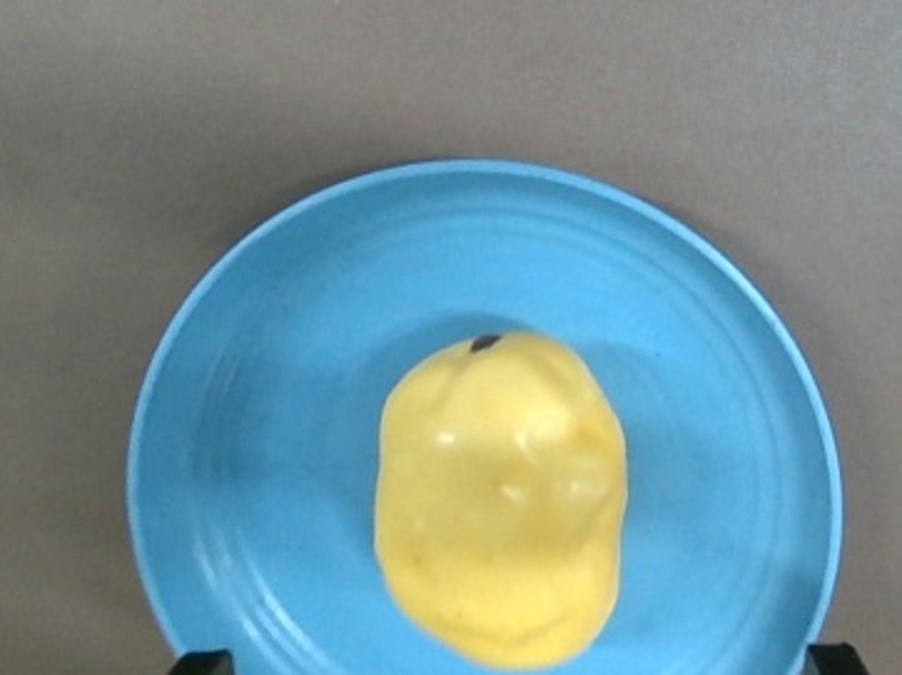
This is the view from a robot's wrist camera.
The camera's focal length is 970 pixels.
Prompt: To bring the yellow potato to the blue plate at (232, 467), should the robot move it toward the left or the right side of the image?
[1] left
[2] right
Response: [1]

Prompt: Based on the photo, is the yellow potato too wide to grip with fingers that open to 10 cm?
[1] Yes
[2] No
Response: [2]

